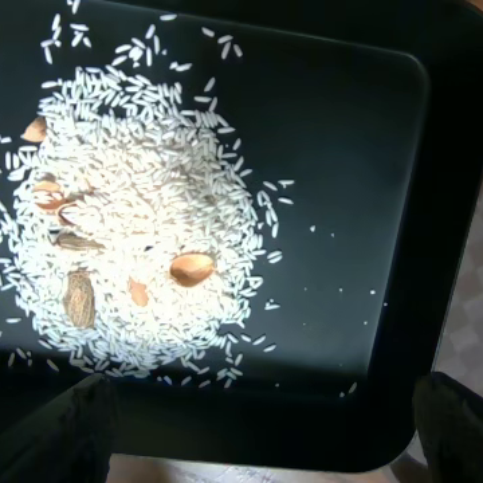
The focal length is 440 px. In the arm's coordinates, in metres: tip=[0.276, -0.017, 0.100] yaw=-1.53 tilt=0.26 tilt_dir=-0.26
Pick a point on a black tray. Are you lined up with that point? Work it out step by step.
Black tray: pixel (285, 424)
Spot straight below the gripper: (243, 268)
Offset right in the picture ~ 0.019 m
Offset up in the picture ~ -0.073 m
Picture right, in the arm's axes = (cos(yaw), sin(yaw)) = (cos(-1.53), sin(-1.53)) = (0.041, -0.999)
Picture up, in the arm's axes = (-sin(yaw), cos(yaw)) = (0.999, 0.041)
Move = offset right * picture right + offset up * picture up = 0.019 * (0.041, -0.999) + (-0.073) * (0.999, 0.041) = (-0.072, -0.022) m
Target = tip + move = (0.276, -0.017) + (-0.072, -0.022) = (0.204, -0.039) m
Distance to move = sqrt((-0.072)**2 + (-0.022)**2) = 0.075 m
Lined up (within 0.02 m)? 0.075 >= 0.02, so no
